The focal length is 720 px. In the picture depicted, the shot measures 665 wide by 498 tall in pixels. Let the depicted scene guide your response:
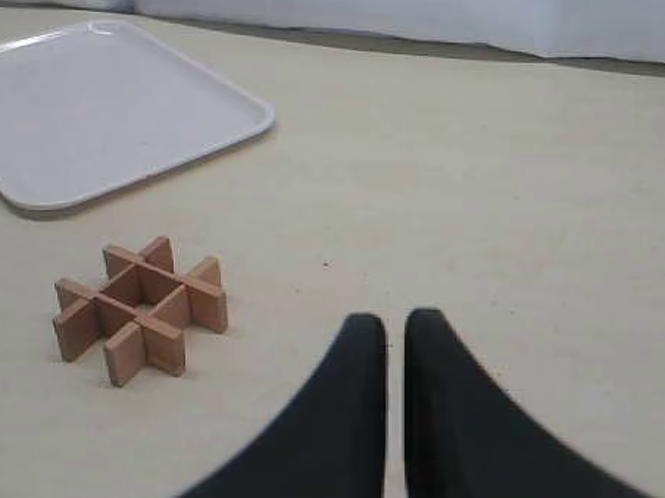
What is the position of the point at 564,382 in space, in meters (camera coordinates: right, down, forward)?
(0.114, 0.066, 0.359)

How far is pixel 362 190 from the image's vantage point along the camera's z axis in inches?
19.18

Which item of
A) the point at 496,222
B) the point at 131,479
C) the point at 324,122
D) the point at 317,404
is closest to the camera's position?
the point at 317,404

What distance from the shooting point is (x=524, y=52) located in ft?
2.160

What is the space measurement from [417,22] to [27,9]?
389 mm

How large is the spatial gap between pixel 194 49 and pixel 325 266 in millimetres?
329

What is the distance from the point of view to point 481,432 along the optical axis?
7.9 centimetres

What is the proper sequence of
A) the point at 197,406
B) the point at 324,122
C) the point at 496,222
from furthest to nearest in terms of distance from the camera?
the point at 324,122 > the point at 496,222 > the point at 197,406

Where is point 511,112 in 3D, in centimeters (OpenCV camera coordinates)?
(14.6, -11.2, 58.0)

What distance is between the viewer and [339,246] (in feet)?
1.438

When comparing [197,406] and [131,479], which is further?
[197,406]

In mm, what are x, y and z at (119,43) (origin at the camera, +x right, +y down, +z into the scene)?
(-192, -187, 658)

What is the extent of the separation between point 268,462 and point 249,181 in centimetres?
42.5

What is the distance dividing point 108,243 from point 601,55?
0.466 meters

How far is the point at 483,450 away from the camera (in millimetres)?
75

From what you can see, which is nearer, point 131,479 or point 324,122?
point 131,479

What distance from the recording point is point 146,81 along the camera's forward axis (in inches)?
23.63

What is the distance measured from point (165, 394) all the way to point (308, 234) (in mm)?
138

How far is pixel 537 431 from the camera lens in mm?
80

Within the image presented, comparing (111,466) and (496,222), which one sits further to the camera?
(496,222)

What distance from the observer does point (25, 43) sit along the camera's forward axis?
64.6 cm

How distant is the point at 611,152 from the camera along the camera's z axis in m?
0.533

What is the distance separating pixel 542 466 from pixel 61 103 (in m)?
0.559
